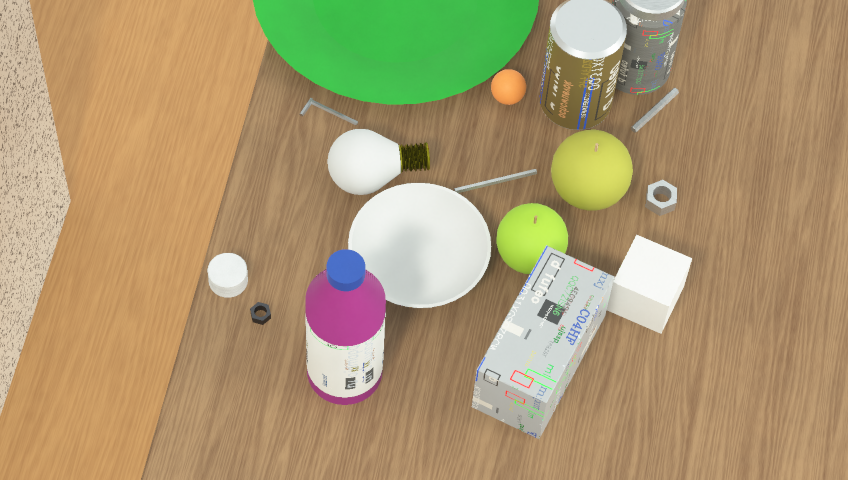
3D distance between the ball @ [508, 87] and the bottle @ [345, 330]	35 centimetres
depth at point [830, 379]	187 centimetres
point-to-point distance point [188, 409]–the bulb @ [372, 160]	27 centimetres
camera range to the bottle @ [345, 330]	173 centimetres
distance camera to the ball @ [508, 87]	197 centimetres
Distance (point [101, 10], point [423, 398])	130 centimetres
